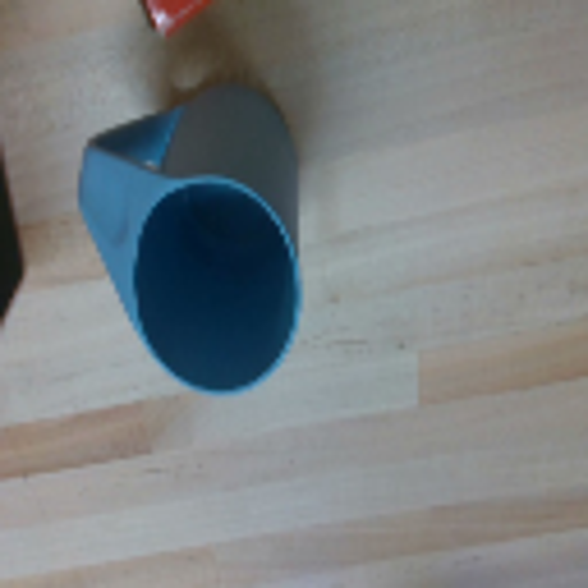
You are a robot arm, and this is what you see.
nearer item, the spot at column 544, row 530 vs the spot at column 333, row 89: The spot at column 333, row 89.
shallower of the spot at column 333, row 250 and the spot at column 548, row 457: The spot at column 333, row 250.
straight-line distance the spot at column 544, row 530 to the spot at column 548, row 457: 2.3 inches.
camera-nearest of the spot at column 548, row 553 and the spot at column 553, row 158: The spot at column 553, row 158.
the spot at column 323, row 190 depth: 13.7 inches.
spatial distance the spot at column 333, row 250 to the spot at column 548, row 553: 10.8 inches.
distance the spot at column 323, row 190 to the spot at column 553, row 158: 5.4 inches.
